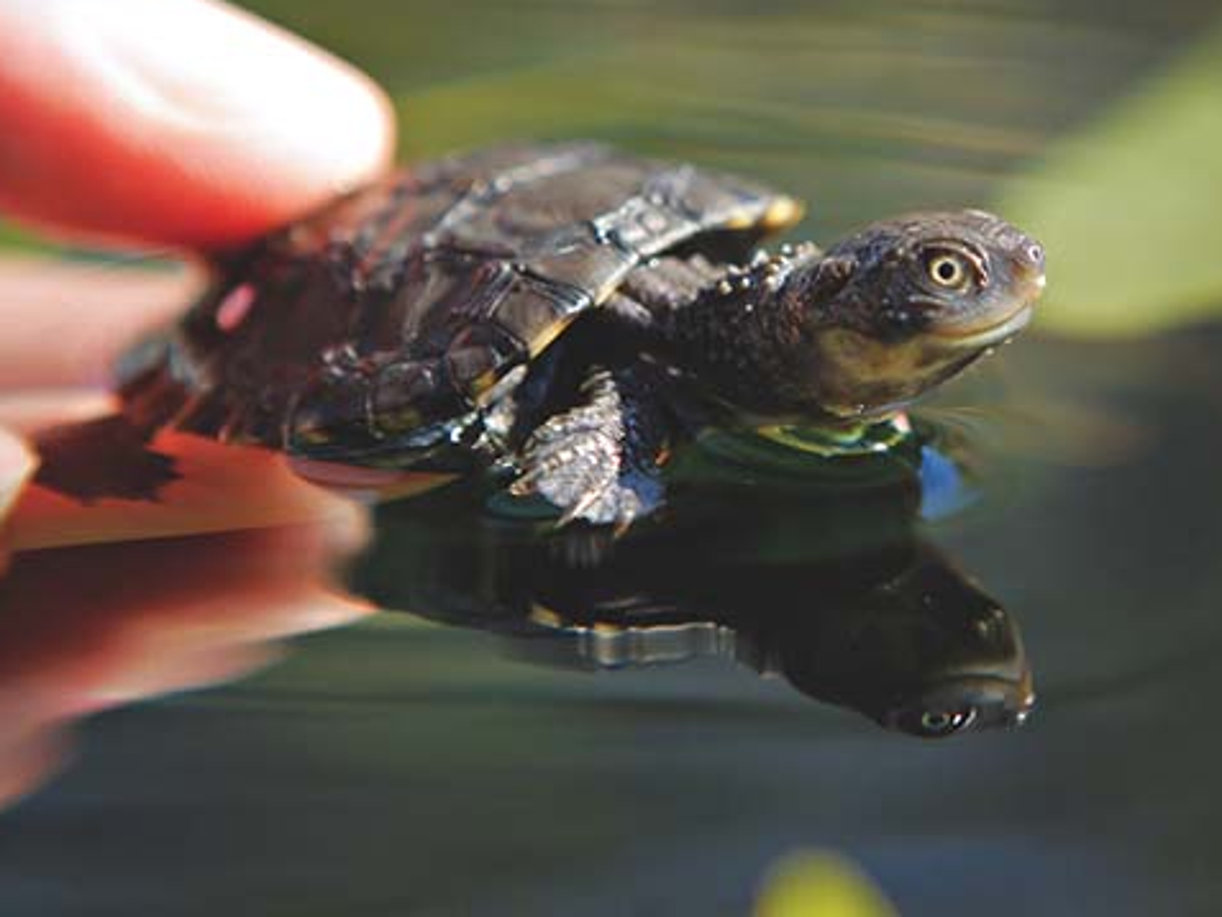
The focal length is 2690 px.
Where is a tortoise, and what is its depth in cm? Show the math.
Location: (567, 321)
Opposite edges: (121, 367), (1043, 283)
Apparent size = sqrt((1043 - 121)^2 + (367 - 283)^2) = 926 px
Actual size: about 3.9 cm
Depth = focal length * actual size / apparent size = 2690 * 3.9 / 926 = 11.3 cm
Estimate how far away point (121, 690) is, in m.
0.092
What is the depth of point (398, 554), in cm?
10.2
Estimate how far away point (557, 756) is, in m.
0.089
